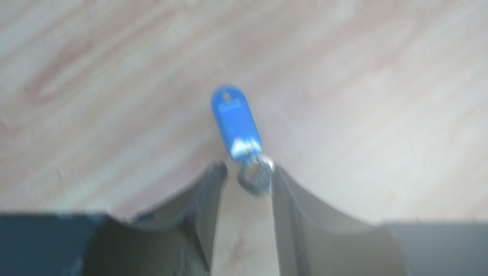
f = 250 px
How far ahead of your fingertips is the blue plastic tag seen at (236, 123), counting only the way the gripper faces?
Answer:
Roughly 0.025 metres ahead of the tips.
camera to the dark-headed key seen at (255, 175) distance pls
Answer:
The camera is 0.160 metres from the dark-headed key seen at (255, 175).
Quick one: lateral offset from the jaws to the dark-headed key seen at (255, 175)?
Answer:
My estimate is 0.006 metres right.
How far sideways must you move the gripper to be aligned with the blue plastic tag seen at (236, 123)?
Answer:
It's 0.006 metres left.
